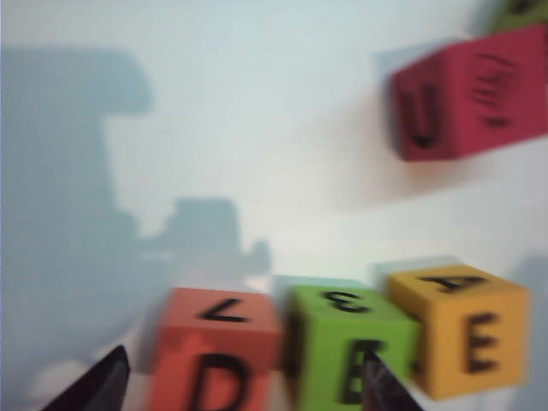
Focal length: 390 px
**If the magenta block at pixel (473, 98) is towed to the left on screen, is it being pulled toward the green block at pixel (337, 323)?**
Yes.

**If the image is rotated 180 degrees, which side of the cube at pixel (471, 312) does the green block at pixel (337, 323) end up on: right or left?**
Right.

**If the robot shifts sideways to the camera's left, does it go toward or away from the magenta block at pixel (473, 98)?**
Away from.

**If a spotlight crossed the photo starting at the left edge, would it light the cube at pixel (471, 312) before or after lighting the centre?**
After.

